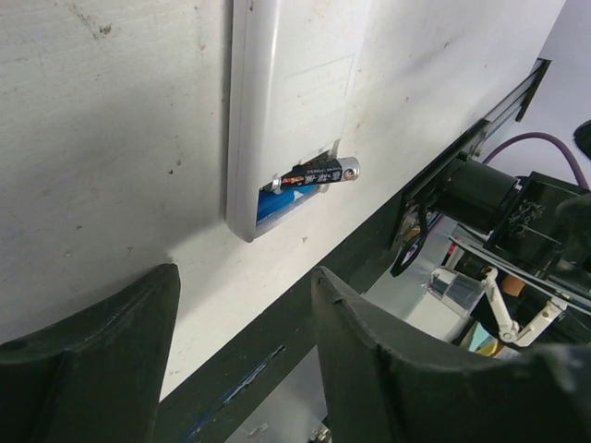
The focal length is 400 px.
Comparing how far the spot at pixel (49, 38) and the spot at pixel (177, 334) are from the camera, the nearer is the spot at pixel (49, 38).
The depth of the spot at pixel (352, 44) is 0.137 meters.
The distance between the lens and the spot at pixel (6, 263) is 0.093 meters.
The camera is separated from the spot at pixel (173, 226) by 0.136 meters.
